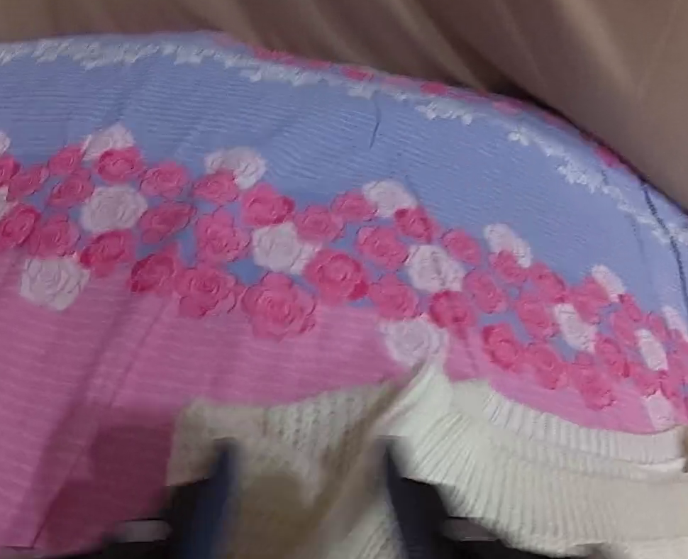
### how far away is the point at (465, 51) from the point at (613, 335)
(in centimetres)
35.0 centimetres

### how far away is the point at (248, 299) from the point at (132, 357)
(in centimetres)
6.2 centimetres

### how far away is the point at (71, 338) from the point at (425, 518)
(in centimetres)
16.4 centimetres

